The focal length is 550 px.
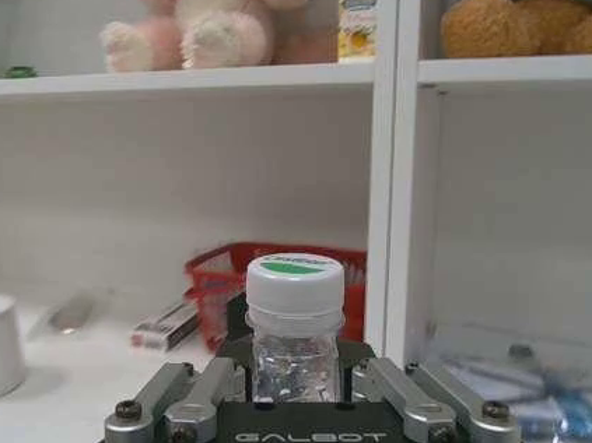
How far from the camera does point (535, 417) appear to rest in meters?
0.502

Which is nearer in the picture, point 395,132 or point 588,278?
point 395,132

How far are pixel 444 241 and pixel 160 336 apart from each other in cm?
39.5

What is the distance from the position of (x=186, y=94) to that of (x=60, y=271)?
0.487 metres

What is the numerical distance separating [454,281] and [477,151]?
17.5 centimetres

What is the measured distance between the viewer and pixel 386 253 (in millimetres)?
520

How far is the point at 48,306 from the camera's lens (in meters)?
0.863

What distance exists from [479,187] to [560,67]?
0.283 metres

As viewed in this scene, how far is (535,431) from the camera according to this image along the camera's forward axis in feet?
1.623

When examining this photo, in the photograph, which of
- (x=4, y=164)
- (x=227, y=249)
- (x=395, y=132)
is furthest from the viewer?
(x=4, y=164)

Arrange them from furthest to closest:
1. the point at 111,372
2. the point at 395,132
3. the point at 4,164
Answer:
the point at 4,164, the point at 111,372, the point at 395,132

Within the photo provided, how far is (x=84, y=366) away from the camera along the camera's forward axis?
0.650 m

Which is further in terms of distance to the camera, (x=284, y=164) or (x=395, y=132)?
(x=284, y=164)

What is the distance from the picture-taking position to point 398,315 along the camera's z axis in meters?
0.526

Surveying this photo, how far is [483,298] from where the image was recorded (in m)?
0.738

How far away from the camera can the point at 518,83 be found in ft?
1.577

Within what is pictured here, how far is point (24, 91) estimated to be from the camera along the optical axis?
63.4 centimetres

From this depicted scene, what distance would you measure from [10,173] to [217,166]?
43.1cm

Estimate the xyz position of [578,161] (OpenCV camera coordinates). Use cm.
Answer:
(33.7, -7.2, 67.3)

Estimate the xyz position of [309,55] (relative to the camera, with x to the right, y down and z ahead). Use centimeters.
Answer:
(1.7, -20.7, 68.7)

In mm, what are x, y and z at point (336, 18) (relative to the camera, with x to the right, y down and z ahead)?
(52, -266, 724)

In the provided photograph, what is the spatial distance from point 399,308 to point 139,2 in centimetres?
61.9
